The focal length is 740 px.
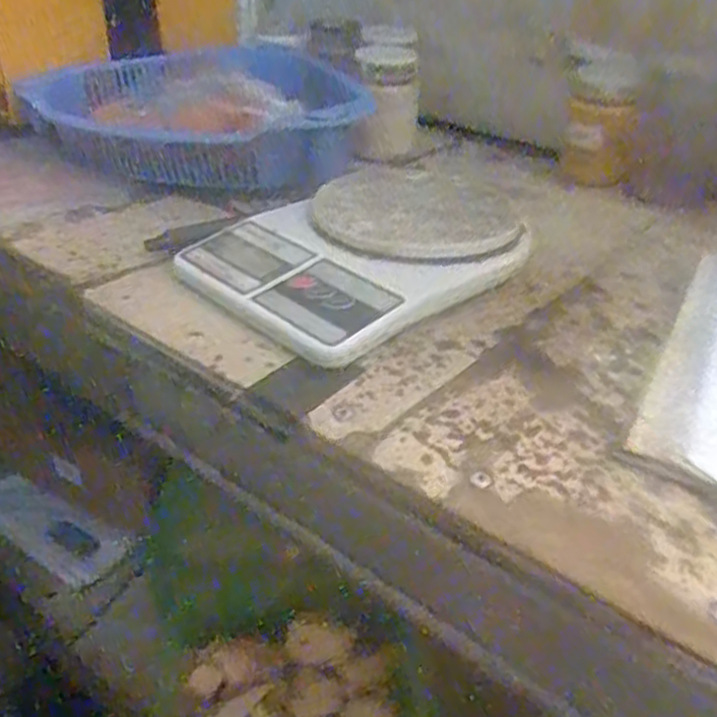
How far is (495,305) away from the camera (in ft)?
1.430

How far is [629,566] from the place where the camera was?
0.909 feet

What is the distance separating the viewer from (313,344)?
1.271 ft

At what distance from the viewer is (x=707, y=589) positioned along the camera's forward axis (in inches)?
10.64

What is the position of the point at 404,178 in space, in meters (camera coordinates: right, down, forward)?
(0.031, -0.122, 0.505)

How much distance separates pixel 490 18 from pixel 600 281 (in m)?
0.323

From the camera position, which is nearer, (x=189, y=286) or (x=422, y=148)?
(x=189, y=286)

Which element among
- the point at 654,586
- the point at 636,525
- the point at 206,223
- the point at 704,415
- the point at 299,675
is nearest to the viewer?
the point at 654,586

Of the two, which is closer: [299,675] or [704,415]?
[704,415]

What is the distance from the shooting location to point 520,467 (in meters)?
0.321

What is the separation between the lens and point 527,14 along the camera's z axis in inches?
26.15

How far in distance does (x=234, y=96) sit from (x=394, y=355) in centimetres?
25.6

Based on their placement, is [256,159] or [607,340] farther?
[256,159]

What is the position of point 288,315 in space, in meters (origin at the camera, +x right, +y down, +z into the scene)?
(-0.039, -0.024, 0.408)

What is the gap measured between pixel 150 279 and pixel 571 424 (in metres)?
0.272

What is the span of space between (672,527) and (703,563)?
0.065ft

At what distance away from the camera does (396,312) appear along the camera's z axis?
0.406 metres

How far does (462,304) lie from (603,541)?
0.178 metres

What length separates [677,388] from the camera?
361 millimetres

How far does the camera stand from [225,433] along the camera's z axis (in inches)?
16.01

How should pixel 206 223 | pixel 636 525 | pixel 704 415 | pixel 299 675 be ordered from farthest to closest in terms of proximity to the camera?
1. pixel 299 675
2. pixel 206 223
3. pixel 704 415
4. pixel 636 525

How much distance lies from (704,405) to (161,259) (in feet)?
1.081

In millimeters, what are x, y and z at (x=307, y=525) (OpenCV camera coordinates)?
(-25, 82, 365)
